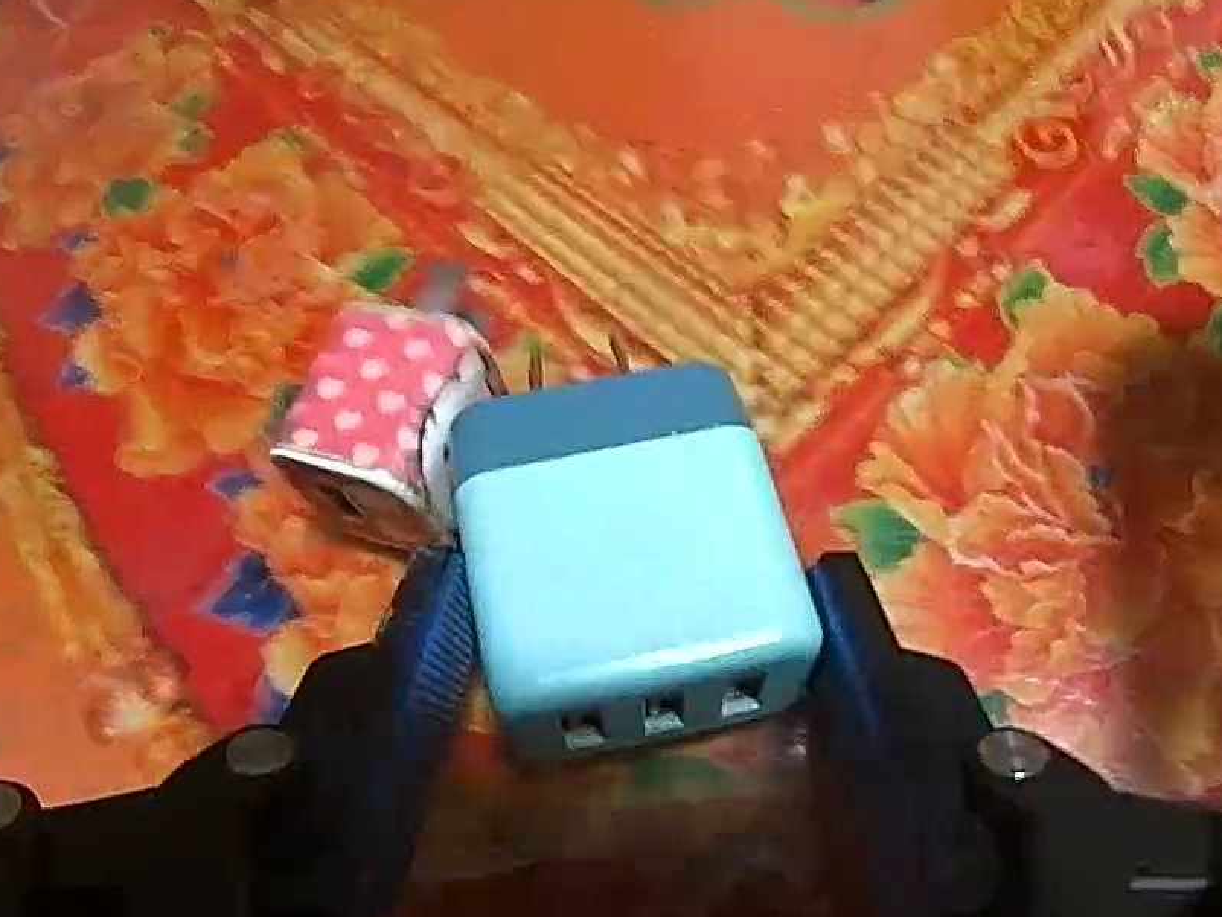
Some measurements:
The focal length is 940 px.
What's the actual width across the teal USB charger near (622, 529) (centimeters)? About 3.8 centimeters, judging by the image.
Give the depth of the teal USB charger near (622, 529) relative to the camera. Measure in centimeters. Roughly 10.8 centimeters.
